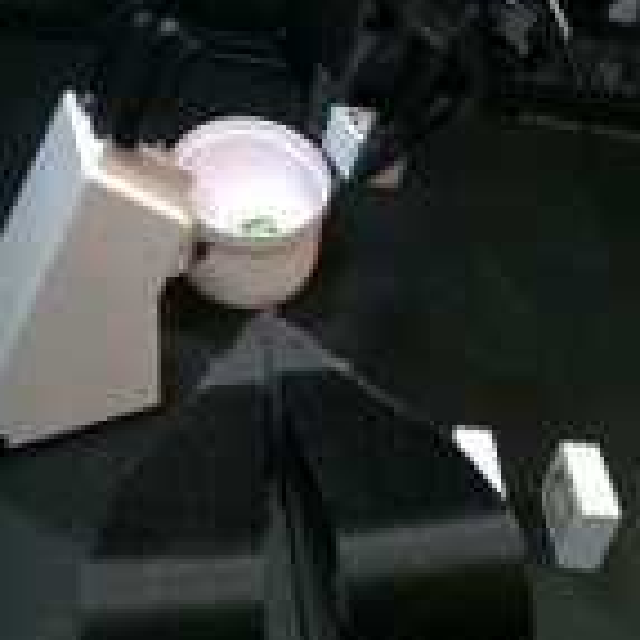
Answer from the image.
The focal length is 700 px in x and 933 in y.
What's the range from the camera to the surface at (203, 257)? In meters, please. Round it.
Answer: The depth is 0.48 meters.
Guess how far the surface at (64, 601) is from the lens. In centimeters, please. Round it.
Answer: Roughly 37 centimeters from the viewpoint.
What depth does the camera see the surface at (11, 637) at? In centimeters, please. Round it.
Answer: Close to 36 centimeters.
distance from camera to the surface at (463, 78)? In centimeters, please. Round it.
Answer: Roughly 38 centimeters.
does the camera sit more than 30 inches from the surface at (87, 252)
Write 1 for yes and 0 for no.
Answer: 0
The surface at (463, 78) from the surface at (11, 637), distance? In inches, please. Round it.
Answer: Best guess: 13 inches.
